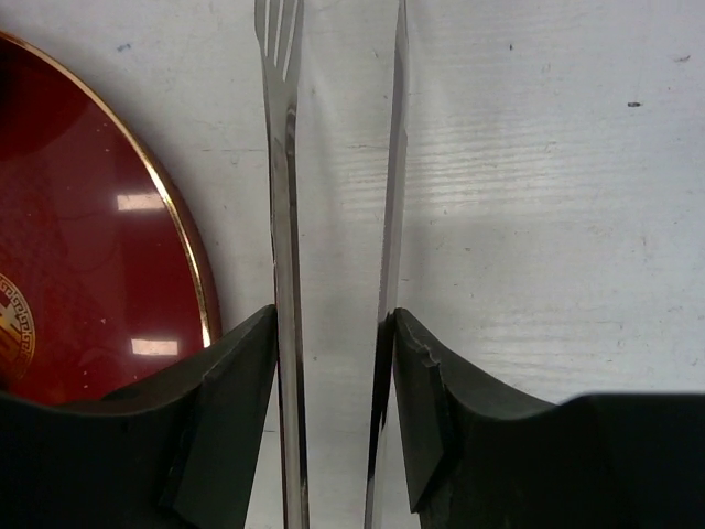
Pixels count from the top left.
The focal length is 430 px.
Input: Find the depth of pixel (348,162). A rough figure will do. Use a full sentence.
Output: Pixel (348,162) has a depth from the camera of 184 millimetres.
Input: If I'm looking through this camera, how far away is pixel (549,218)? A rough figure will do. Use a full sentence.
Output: Pixel (549,218) has a depth from the camera of 170 millimetres.
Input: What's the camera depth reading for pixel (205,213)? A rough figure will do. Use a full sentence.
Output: Along the camera's viewing axis, pixel (205,213) is 200 millimetres out.
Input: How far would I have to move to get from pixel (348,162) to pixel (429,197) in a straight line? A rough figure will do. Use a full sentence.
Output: Measured point to point, pixel (348,162) and pixel (429,197) are 37 millimetres apart.
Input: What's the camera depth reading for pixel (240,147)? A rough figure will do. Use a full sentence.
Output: From the viewpoint of this photo, pixel (240,147) is 193 millimetres away.
